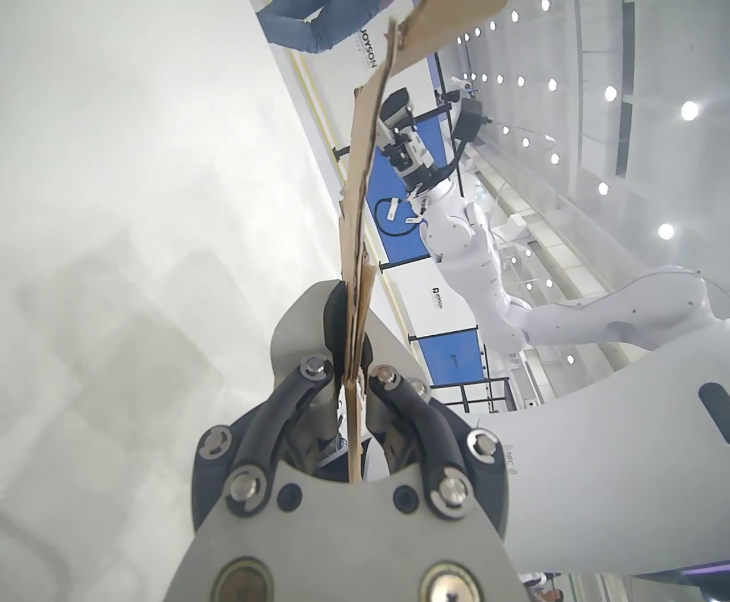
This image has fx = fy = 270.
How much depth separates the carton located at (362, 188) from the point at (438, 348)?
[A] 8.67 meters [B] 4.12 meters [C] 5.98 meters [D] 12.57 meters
[B]
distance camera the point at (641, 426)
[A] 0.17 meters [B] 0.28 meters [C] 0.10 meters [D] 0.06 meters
[B]
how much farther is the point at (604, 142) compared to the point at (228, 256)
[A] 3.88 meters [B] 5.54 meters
[A]
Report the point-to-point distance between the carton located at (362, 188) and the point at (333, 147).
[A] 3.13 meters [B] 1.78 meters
[A]
